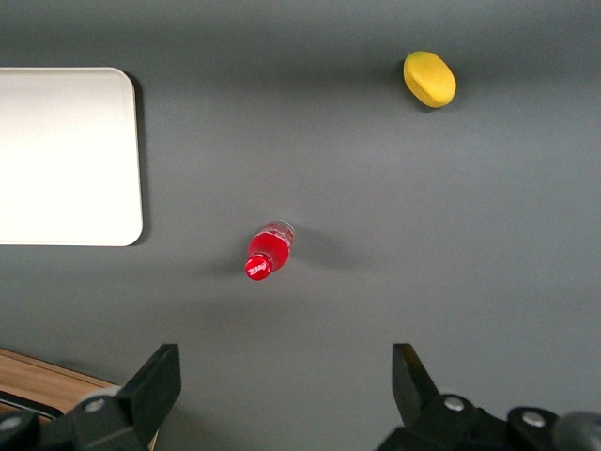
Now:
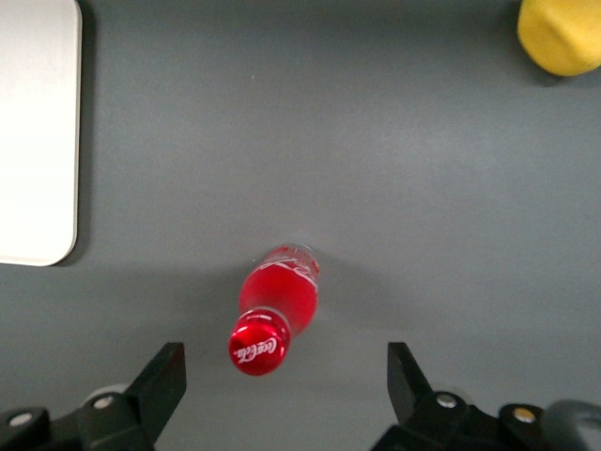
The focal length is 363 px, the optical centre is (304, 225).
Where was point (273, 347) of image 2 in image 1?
[264, 267]
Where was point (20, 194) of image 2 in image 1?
[104, 202]
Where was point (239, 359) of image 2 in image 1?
[250, 273]
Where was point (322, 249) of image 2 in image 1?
[295, 222]
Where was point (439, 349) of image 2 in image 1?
[372, 279]
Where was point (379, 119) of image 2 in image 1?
[324, 140]
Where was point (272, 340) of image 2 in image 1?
[264, 264]
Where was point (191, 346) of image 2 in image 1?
[219, 288]
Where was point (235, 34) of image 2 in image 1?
[230, 92]
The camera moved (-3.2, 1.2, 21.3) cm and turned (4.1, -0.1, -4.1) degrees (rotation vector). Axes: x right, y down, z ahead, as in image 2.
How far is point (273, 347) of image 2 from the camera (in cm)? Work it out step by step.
In image 1: (264, 267)
Lens distortion: small
Without the rotation = (264, 267) rotated by (-4.1, 0.1, 4.1) degrees = (260, 291)
Parallax in y = 291 - 347 = -56 px
Pixels from centre = 291 - 225 = 66 px
Depth = (focal length · move down - pixels from centre · move ahead) / parallax = (363 · 1.2 - 66 · 21.3) / (-56) = (435.6 - 1405.8) / (-56) = -970.2 / (-56) = 17.3 cm
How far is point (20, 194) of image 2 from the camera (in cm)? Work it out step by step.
In image 1: (104, 202)
Lens distortion: small
Without the rotation = (104, 202) rotated by (-4.1, 0.1, 4.1) degrees = (107, 214)
Parallax in x = 107 - 20 = 87 px
Pixels from centre = 107 - 304 = -197 px
Depth = (focal length · move right - pixels from centre · move ahead) / parallax = (363 · (-3.2) - (-197) · 21.3) / 87 = (-1161.6 - (-4196.1)) / 87 = 3034.5 / 87 = 34.9 cm
